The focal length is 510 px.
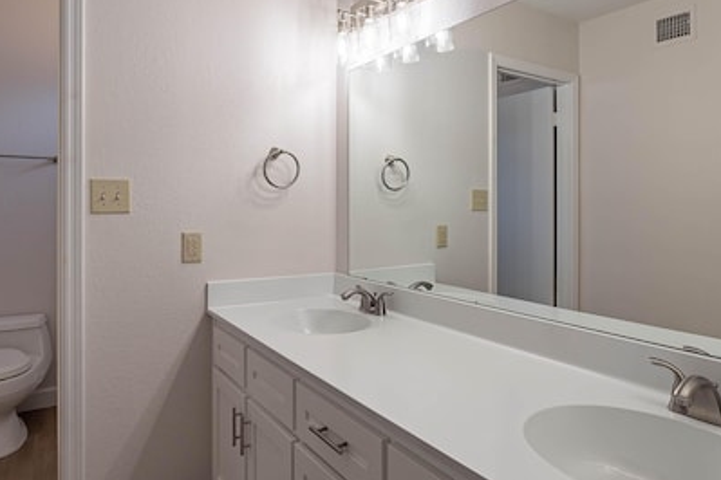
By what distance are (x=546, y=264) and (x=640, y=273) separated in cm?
27

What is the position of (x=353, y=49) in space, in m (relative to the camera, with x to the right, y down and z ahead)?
(-0.03, -0.80, 2.06)

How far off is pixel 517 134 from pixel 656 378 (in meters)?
0.74

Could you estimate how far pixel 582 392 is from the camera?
1.09 metres

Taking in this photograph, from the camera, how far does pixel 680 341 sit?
3.53 ft

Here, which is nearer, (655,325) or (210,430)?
(655,325)

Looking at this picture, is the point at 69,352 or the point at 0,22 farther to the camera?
the point at 0,22

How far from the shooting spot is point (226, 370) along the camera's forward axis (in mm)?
1867

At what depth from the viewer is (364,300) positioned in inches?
76.2

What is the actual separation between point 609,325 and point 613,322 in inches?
0.5

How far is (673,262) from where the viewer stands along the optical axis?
1.11 m

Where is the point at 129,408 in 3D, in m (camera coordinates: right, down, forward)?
(-0.81, 0.59, 1.91)

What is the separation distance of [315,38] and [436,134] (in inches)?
30.0

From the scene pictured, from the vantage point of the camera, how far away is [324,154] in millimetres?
2211

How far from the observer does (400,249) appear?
1.95m

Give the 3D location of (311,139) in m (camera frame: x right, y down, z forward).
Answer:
(-0.20, -0.44, 2.18)

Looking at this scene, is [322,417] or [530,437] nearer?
[530,437]

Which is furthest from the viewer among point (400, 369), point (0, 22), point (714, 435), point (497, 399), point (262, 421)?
point (0, 22)

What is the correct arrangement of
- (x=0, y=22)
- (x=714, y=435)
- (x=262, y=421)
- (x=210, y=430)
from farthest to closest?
(x=0, y=22) → (x=210, y=430) → (x=262, y=421) → (x=714, y=435)

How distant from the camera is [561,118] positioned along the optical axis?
1331 mm

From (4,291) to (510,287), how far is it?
272 centimetres

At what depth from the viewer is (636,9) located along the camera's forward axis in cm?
112

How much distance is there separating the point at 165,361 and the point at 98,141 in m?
0.82
